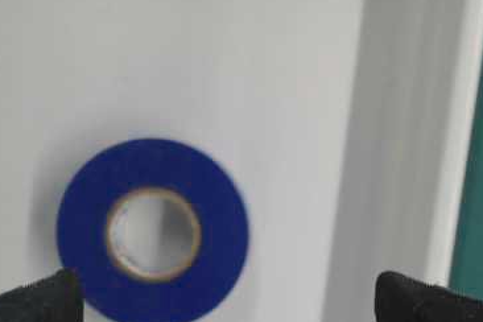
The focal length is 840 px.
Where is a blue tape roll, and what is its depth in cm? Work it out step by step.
Position in the image: (141, 164)
Edge pixels: (103, 151), (205, 313)
Span in the image = √((205 - 103)² + (313 - 151)²) = 191 px
Real span ≈ 7.5 cm
Depth = focal length · real span / span in the image = 840 · 7.5 / 191 = 33.0 cm
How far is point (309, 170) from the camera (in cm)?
34.3
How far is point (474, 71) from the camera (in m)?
0.296
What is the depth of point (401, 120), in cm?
33.2
